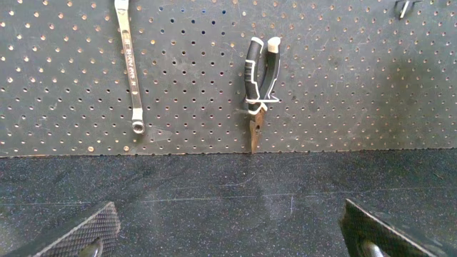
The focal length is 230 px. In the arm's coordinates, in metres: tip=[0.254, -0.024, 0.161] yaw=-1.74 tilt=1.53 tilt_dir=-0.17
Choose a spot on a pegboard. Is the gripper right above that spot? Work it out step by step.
Pegboard: pixel (365, 88)
Where the gripper would land: below the picture
Gap right in the picture ≈ 0.202 m
Gap up in the picture ≈ 0.284 m
Picture right, in the arm's axes = (cos(yaw), sin(yaw)) = (cos(-1.74), sin(-1.74)) = (-0.168, -0.986)
Picture up, in the arm's axes = (-sin(yaw), cos(yaw)) = (0.986, -0.168)
Move = gap right × picture right + gap up × picture up = 0.202 × (-0.168, -0.986) + 0.284 × (0.986, -0.168) = (0.246, -0.247) m
Goal = tip + move = (0.254, -0.024) + (0.246, -0.247) = (0.500, -0.271) m
Distance to move = √(0.246² + (-0.247)²) = 0.349 m
Lined up (within 0.02 m)? 0.349 ≥ 0.02, so no
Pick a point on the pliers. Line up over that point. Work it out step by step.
Pliers: pixel (259, 96)
Where the gripper would land: below the picture
Gap right in the picture ≈ 0.036 m
Gap up in the picture ≈ 0.228 m
Picture right, in the arm's axes = (cos(yaw), sin(yaw)) = (cos(-1.74), sin(-1.74)) = (-0.168, -0.986)
Picture up, in the arm's axes = (-sin(yaw), cos(yaw)) = (0.986, -0.168)
Move = gap right × picture right + gap up × picture up = 0.036 × (-0.168, -0.986) + 0.228 × (0.986, -0.168) = (0.219, -0.074) m
Goal = tip + move = (0.254, -0.024) + (0.219, -0.074) = (0.473, -0.098) m
Distance to move = √(0.219² + (-0.074)²) = 0.231 m
Lined up to begin with (within 0.02 m)? 0.231 ≥ 0.02, so no
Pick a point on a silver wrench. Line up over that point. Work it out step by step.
Silver wrench: pixel (123, 17)
Where the gripper would land: below the picture
Gap right in the picture ≈ -0.132 m
Gap up in the picture ≈ 0.215 m
Picture right, in the arm's axes = (cos(yaw), sin(yaw)) = (cos(-1.74), sin(-1.74)) = (-0.168, -0.986)
Picture up, in the arm's axes = (-sin(yaw), cos(yaw)) = (0.986, -0.168)
Move = gap right × picture right + gap up × picture up = -0.132 × (-0.168, -0.986) + 0.215 × (0.986, -0.168) = (0.234, 0.094) m
Goal = tip + move = (0.254, -0.024) + (0.234, 0.094) = (0.488, 0.070) m
Distance to move = √(0.234² + 0.094²) = 0.252 m
Lined up to begin with (within 0.02 m)? 0.252 ≥ 0.02, so no
